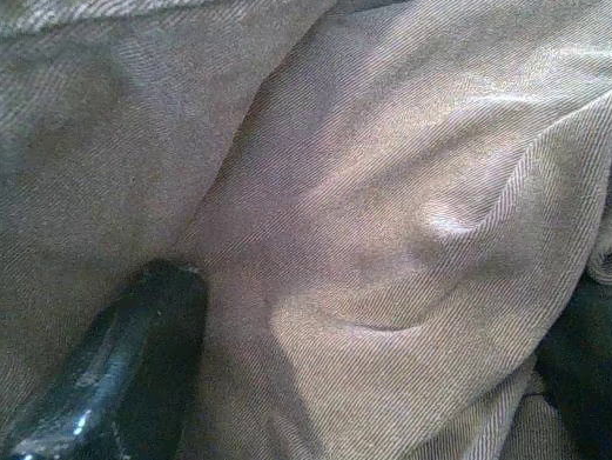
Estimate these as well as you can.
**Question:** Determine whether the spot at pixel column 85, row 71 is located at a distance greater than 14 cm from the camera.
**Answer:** no

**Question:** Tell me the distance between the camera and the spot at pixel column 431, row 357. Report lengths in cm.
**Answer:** ~7.6 cm

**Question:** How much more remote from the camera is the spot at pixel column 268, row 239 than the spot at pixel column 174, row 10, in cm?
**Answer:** ~3.0 cm

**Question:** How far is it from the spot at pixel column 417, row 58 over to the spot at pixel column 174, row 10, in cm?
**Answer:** ~5.1 cm

